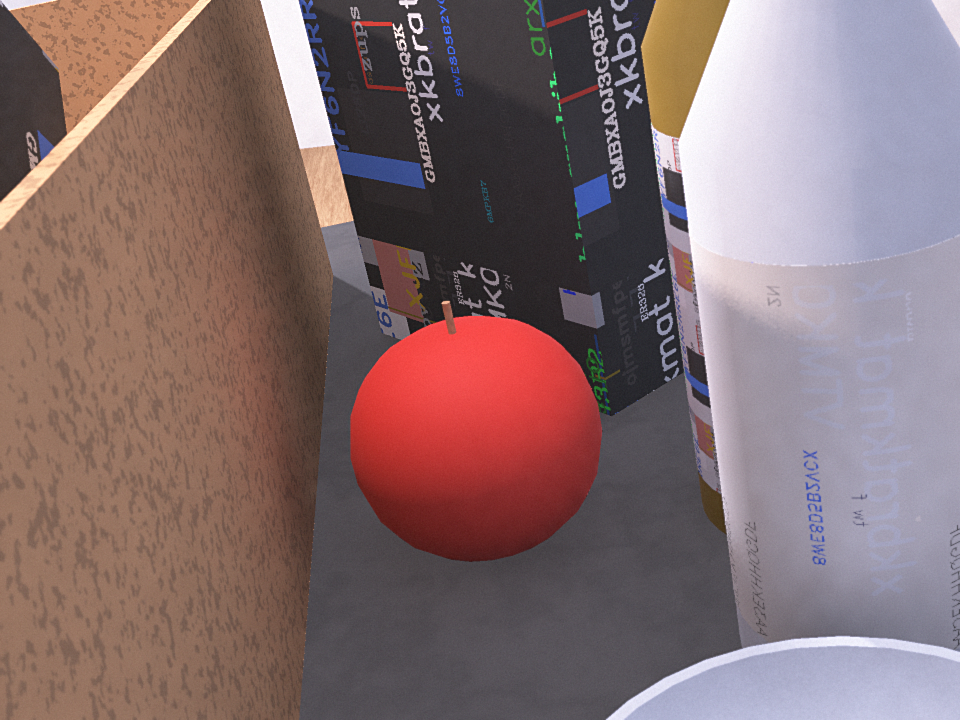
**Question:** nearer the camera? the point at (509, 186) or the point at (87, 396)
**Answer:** the point at (87, 396)

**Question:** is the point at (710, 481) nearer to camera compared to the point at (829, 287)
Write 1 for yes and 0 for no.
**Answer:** 0

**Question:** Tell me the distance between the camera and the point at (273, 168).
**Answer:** 51 cm

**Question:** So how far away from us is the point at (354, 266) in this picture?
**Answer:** 66 cm

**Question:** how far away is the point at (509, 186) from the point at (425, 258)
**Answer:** 8 cm

